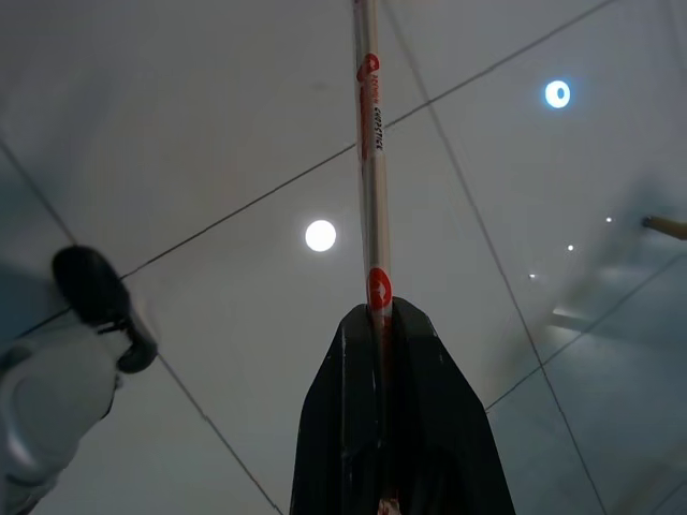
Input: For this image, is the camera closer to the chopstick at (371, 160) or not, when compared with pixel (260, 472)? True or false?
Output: true
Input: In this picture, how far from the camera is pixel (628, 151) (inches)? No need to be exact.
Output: 35 inches
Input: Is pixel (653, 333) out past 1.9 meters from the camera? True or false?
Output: false
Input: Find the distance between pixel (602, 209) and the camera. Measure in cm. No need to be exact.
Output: 88 centimeters
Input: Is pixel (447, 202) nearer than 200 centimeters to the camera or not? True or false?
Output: true
